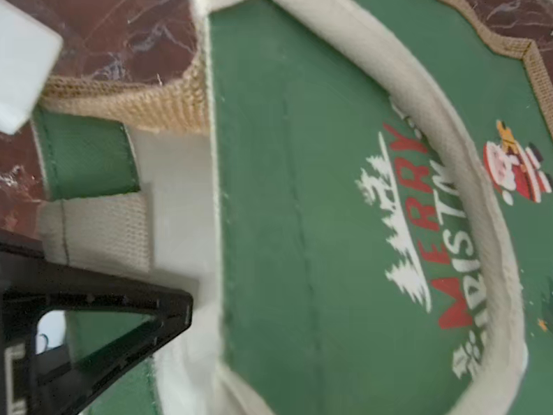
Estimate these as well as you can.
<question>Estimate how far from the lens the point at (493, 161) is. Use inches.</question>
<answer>9.2 in</answer>
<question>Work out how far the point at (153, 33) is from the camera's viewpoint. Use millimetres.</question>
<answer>457 mm</answer>
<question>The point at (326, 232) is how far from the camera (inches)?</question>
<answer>5.1 in</answer>
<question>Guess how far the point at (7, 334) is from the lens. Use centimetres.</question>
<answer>15.0 cm</answer>
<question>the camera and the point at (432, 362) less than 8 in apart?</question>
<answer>Yes</answer>
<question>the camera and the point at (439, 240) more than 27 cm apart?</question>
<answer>No</answer>
